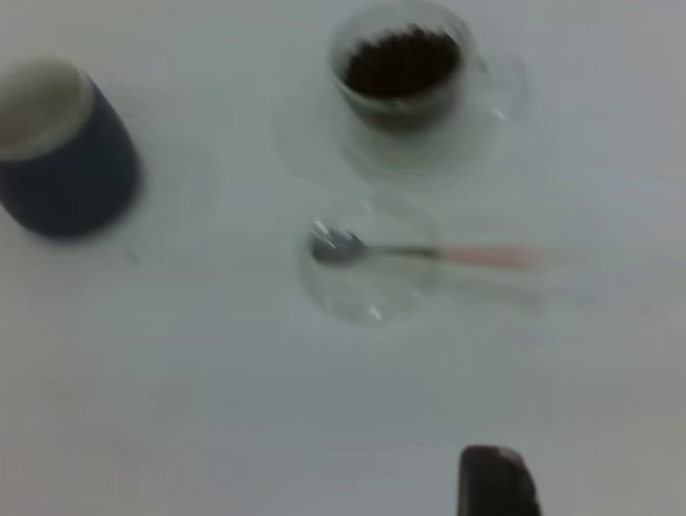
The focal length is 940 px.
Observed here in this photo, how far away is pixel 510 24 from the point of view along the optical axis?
63.9cm

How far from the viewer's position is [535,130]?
1.936 ft

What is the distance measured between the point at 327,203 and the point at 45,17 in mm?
282

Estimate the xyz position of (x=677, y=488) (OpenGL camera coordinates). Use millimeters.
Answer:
(163, -112, -468)

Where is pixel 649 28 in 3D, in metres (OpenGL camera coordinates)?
(0.199, 0.149, -0.622)

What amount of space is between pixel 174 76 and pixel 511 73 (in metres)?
0.229

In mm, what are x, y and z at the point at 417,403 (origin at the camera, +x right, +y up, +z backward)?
(40, -78, -507)

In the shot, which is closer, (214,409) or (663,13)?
(214,409)

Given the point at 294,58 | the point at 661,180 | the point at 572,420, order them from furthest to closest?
the point at 294,58 → the point at 661,180 → the point at 572,420

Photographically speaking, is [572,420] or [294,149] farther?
[294,149]

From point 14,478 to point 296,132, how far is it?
27.0 cm

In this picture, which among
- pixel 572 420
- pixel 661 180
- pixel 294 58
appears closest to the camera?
pixel 572 420

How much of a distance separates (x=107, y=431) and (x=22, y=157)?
0.527 ft

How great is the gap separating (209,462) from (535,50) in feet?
1.107

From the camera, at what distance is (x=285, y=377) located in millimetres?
524

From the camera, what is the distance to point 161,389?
0.529m

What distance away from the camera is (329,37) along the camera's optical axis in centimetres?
65.3

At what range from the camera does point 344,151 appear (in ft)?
1.971

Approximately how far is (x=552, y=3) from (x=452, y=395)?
293mm

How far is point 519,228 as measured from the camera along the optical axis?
55.5 centimetres

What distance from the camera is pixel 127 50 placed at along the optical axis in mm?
670

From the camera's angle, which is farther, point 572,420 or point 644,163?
point 644,163

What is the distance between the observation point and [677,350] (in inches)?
19.86
